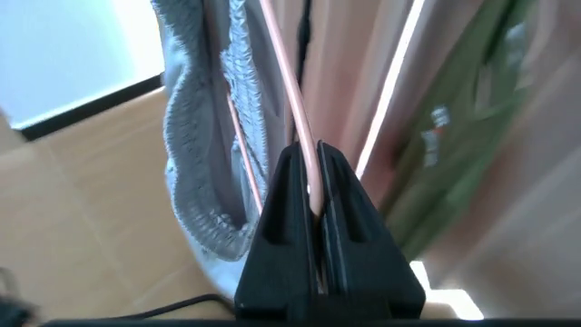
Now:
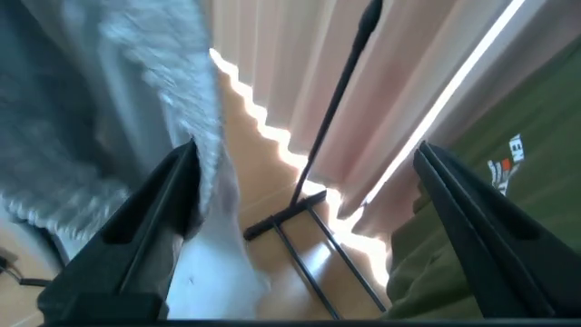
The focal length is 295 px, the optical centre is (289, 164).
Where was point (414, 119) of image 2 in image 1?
[370, 109]
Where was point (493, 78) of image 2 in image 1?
[421, 61]
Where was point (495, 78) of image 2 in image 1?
[422, 61]
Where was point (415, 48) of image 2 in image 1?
[353, 49]
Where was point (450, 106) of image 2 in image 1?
[395, 92]
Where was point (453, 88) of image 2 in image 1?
[393, 76]
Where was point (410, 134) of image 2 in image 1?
[370, 124]
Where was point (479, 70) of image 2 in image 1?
[408, 57]
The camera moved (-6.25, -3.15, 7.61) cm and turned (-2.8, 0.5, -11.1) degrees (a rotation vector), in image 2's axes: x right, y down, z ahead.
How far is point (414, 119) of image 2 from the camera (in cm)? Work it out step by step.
In image 1: (370, 109)
Lens distortion: small
Corrected for the turn = (370, 109) rotated by (2.8, -0.5, 11.1) degrees = (378, 111)
Disparity in x = 378 - 414 = -36 px
Pixels from centre = 378 - 289 = 89 px
Depth = (focal length * move right - pixels from centre * move ahead) / disparity = (295 * (-6.25) - 89 * 7.61) / (-36) = (-1843.75 - 677.29) / (-36) = -2521.04 / (-36) = 70.0 cm
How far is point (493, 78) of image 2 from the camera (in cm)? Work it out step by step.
In image 1: (421, 61)
Lens distortion: small
Corrected for the turn = (421, 61) rotated by (2.8, -0.5, 11.1) degrees = (439, 73)
Disparity in x = 439 - 493 = -54 px
Pixels from centre = 439 - 289 = 150 px
Depth = (focal length * move right - pixels from centre * move ahead) / disparity = (295 * (-6.25) - 150 * 7.61) / (-54) = (-1843.75 - 1141.5) / (-54) = -2985.25 / (-54) = 55.3 cm
